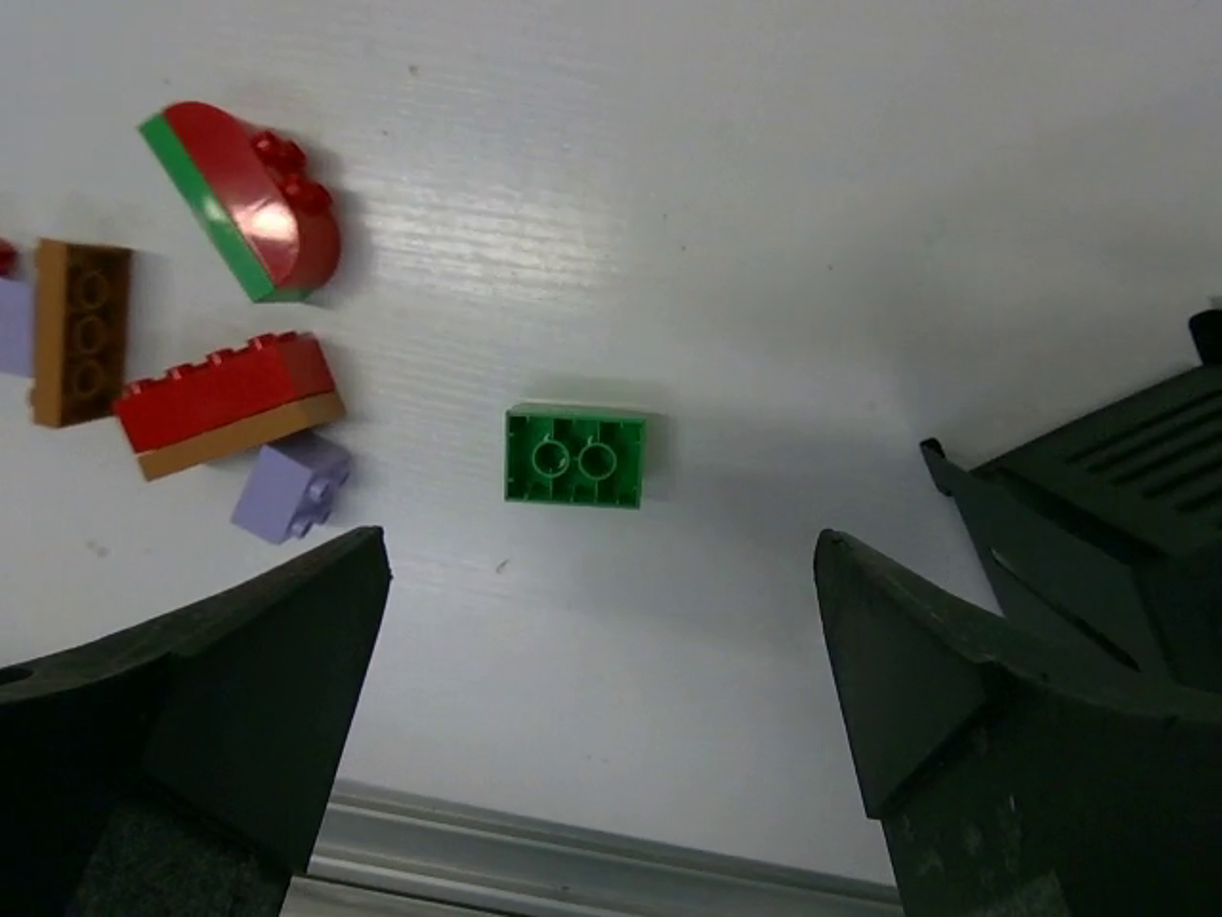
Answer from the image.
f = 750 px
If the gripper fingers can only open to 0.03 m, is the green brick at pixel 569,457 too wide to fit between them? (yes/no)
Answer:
Yes.
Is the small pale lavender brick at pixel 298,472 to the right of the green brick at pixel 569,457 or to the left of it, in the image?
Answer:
left
